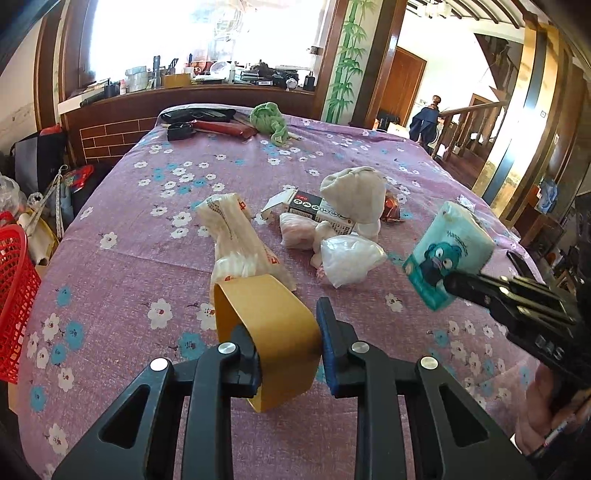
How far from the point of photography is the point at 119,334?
5.07 inches

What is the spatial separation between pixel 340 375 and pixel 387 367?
0.02 meters

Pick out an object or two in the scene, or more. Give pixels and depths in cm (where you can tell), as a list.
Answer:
- person [424, 122]: 219.6 cm
- purple flowered tablecloth [147, 259]: 18.6 cm
- red basket [14, 295]
- cream wrapper pack [236, 236]: 19.3 cm
- clear plastic bag [347, 259]
- printed box [317, 211]: 22.9 cm

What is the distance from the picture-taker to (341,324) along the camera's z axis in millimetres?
96

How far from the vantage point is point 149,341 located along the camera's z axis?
135mm

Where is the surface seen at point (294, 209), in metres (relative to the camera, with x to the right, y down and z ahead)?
(0.001, -0.037, 0.230)

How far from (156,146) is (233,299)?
0.42 m

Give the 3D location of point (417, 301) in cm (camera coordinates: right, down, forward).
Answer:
(13.0, 5.8, 21.0)

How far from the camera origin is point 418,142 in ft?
8.13

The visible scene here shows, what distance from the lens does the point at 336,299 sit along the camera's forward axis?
0.20 metres

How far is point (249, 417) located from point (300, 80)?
3.380 feet

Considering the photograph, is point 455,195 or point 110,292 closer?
point 110,292

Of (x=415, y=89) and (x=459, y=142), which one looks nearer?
(x=459, y=142)

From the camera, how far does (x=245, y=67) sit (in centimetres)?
71.3

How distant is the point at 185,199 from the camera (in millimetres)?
261

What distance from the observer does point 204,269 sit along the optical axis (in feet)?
0.63

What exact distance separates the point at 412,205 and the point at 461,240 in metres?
0.25

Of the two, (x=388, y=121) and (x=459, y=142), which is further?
(x=388, y=121)
